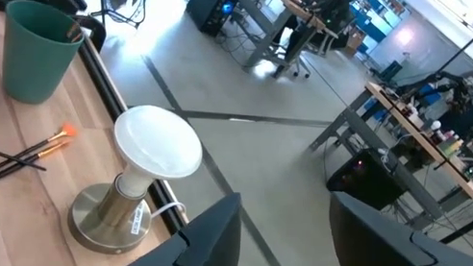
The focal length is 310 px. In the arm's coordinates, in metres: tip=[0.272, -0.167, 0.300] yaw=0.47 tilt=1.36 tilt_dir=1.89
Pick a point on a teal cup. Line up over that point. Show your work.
Teal cup: pixel (38, 46)
Going straight down, the gripper lands: below the picture
Offset right in the picture ≈ -0.222 m
Offset up in the picture ≈ 0.317 m
Picture right, in the arm's axes = (cos(yaw), sin(yaw)) = (cos(0.47), sin(0.47)) = (0.892, 0.453)
Picture up, in the arm's axes = (-sin(yaw), cos(yaw)) = (-0.453, 0.892)
Move = offset right × picture right + offset up × picture up = -0.222 × (0.892, 0.453) + 0.317 × (-0.453, 0.892) = (-0.342, 0.182) m
Target = tip + move = (0.272, -0.167) + (-0.342, 0.182) = (-0.070, 0.015) m
Length of the move = √((-0.342)² + 0.182²) = 0.387 m
Lined up before moving (within 0.02 m)? 0.387 ≥ 0.02, so no
